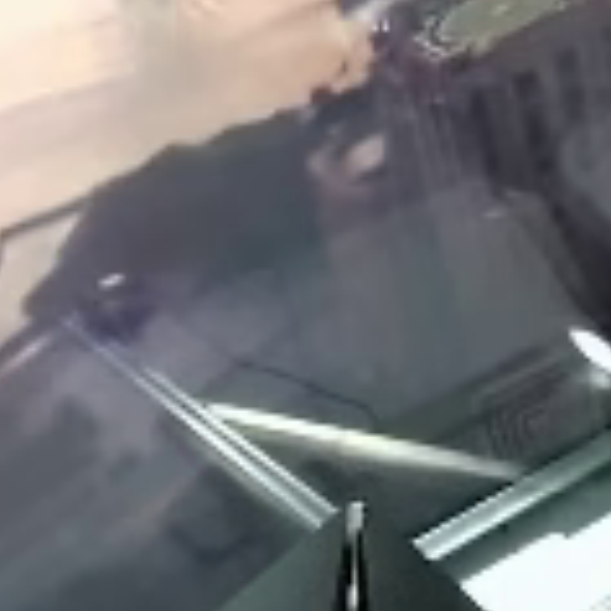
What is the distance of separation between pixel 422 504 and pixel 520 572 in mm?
54

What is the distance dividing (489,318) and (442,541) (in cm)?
8.8

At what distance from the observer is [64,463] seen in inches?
15.71

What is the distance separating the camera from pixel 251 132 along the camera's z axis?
15.66 inches

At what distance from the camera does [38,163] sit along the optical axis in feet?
1.217

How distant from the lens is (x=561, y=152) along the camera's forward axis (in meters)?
0.453

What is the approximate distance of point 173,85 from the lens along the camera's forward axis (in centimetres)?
38.3

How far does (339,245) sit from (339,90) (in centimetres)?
5.2

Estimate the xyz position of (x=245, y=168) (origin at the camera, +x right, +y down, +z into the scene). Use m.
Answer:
(-0.019, -0.044, 0.400)

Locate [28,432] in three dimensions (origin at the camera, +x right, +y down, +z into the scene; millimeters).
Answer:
(-87, 40, 391)

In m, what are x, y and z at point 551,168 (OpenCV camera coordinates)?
(0.089, -0.050, 0.453)

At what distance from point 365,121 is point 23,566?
0.184m

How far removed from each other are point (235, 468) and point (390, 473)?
63 millimetres

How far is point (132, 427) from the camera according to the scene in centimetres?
40.6

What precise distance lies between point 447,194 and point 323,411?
88 millimetres

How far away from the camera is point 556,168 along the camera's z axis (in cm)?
45.4

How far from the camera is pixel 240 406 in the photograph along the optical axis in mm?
421

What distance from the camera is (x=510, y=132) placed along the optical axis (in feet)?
1.448
